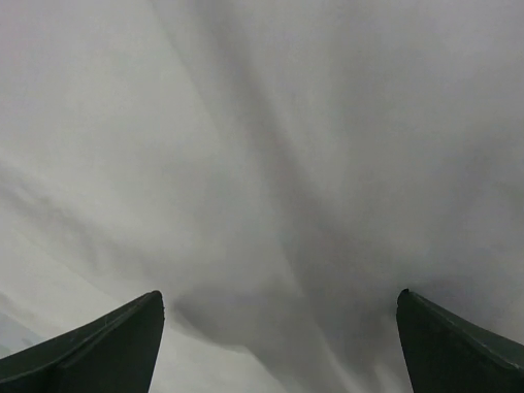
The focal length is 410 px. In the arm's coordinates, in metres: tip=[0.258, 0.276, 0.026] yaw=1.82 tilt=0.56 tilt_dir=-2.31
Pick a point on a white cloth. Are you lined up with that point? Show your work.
White cloth: at (279, 164)
Where the gripper would land: (293, 282)
Gap right in the picture ≈ -0.005 m
Gap up in the picture ≈ 0.048 m
Picture right, in the arm's axes = (cos(yaw), sin(yaw)) = (cos(1.82), sin(1.82)) = (-0.247, 0.969)
Picture up, in the arm's axes = (-sin(yaw), cos(yaw)) = (-0.969, -0.247)
Move = gap right · picture right + gap up · picture up = -0.005 · (-0.247, 0.969) + 0.048 · (-0.969, -0.247) = (-0.045, -0.017) m
Goal = tip + move = (0.258, 0.276) + (-0.045, -0.017) = (0.213, 0.259) m
Distance to move = √((-0.045)² + (-0.017)²) = 0.048 m
Lined up (within 0.02 m)? 0.048 ≥ 0.02, so no
